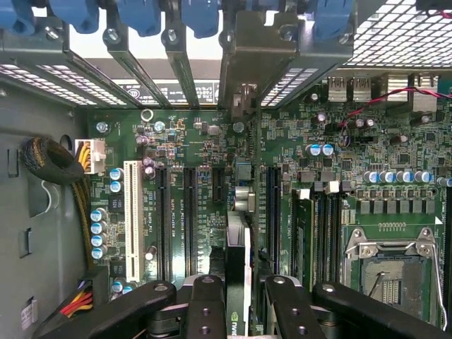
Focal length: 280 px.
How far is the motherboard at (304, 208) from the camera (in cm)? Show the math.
Actual span ≈ 26.9 cm
Opposite edges: (94, 214), (445, 204)
Apparent span = √((445 - 94)² + (214 - 204)²) = 351 px
Distance from the camera = focal length × actual span / apparent span = 280 × 26.9 / 351 = 21.5 cm
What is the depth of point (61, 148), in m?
0.17
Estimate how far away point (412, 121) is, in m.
0.21
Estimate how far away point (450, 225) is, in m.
0.22
